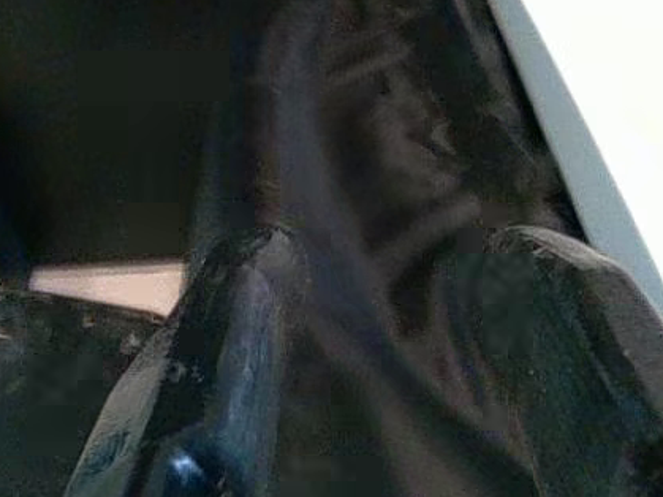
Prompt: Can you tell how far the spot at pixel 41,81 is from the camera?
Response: 84.1 cm or so.

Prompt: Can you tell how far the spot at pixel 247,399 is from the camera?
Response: 6.5 cm or so.

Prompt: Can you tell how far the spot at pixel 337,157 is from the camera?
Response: 29.8 cm or so.

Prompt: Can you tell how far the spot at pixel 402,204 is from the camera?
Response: 27.1 cm or so.

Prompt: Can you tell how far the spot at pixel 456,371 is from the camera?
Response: 20.2 cm or so.

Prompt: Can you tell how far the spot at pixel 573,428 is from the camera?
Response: 7.1 cm or so.

